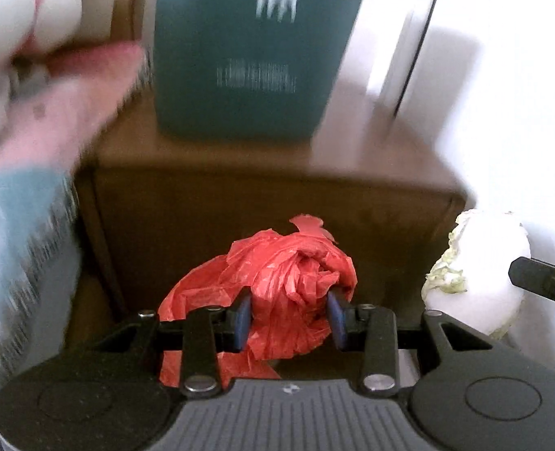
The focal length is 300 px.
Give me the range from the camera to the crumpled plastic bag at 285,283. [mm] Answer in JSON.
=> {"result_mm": 129}
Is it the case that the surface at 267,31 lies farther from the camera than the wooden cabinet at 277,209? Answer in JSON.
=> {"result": false}
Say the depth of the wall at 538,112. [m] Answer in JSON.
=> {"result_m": 0.300}
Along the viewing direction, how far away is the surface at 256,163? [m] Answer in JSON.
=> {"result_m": 0.296}
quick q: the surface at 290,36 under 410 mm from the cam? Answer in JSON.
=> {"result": true}
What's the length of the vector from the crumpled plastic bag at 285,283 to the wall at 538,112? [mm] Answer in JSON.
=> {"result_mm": 455}
